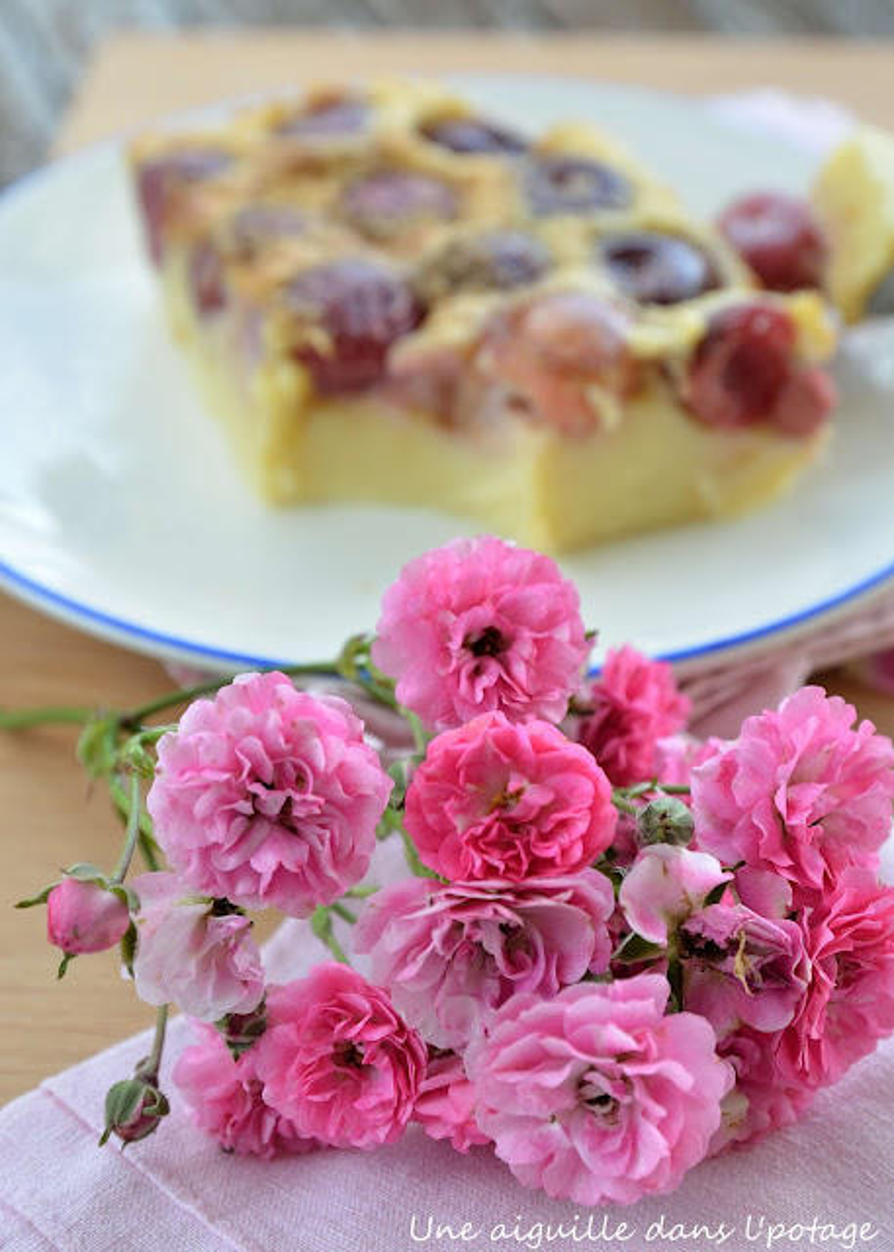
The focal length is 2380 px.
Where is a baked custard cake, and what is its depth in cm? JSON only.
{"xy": [472, 317], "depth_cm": 39.4}
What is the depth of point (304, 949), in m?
0.29
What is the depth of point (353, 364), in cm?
40.2
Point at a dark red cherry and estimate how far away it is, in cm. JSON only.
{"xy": [351, 321], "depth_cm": 39.9}
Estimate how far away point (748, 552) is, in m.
0.39
